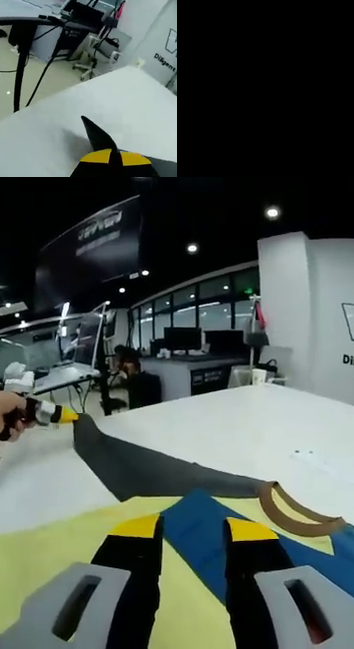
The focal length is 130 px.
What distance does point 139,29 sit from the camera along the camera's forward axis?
6.765 feet

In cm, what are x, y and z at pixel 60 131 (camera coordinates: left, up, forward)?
(4.7, -6.8, 19.2)

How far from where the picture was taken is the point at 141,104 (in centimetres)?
40.8

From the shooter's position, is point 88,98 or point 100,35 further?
point 100,35

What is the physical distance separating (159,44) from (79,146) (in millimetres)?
2627

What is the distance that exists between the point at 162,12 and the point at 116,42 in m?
1.254

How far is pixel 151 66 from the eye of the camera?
234.1 cm

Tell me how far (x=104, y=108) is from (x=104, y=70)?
1874 millimetres

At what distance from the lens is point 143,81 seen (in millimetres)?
673

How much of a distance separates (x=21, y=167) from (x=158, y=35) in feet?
8.998

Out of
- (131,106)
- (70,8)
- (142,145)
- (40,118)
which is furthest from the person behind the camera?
(70,8)

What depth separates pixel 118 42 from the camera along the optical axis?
207.4 cm

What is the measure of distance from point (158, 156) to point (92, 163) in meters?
0.229

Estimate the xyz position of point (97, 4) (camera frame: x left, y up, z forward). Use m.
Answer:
(-0.115, 2.376, 3.001)

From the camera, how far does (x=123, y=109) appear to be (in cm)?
33.0

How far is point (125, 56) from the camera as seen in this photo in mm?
2331

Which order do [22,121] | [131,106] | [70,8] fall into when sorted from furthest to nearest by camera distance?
[70,8] → [131,106] → [22,121]

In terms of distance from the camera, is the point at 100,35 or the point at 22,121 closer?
the point at 22,121

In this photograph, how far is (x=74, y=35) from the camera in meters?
2.013

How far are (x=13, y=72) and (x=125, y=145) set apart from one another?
171.8 cm

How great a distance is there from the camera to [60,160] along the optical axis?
15.1cm

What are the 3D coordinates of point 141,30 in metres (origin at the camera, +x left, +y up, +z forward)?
(-0.942, 1.121, 2.059)
